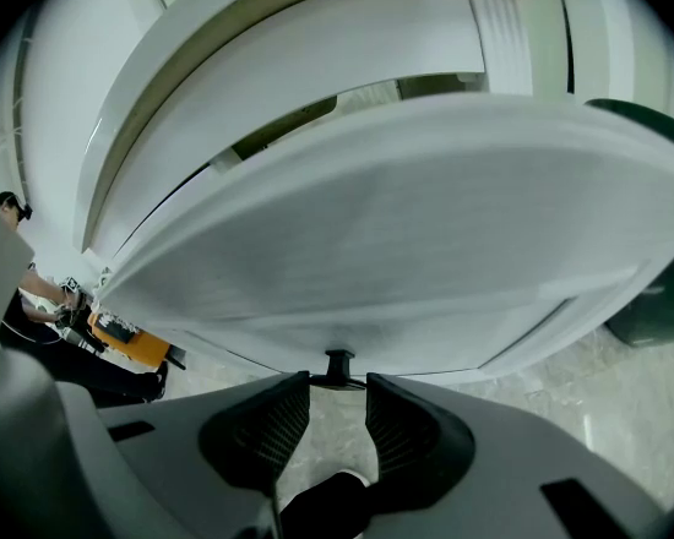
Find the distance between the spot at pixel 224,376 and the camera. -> 72.8 cm
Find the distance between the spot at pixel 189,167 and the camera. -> 17.6 cm
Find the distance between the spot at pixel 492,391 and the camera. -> 37.9 cm
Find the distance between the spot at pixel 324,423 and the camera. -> 47.9 cm
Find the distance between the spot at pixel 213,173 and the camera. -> 18.7 cm
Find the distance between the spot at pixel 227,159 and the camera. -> 19.3 cm
